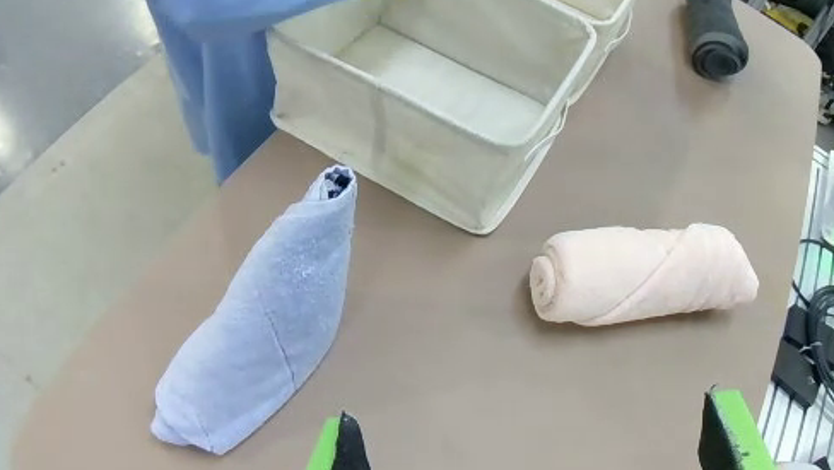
Can I get the width of the pale pink towel @ [600, 276], in millimeters?
Answer:
approximately 85mm
Estimate how far from the lens the pale pink towel @ [600, 276] is. Answer in millimeters.
Answer:
approximately 541mm
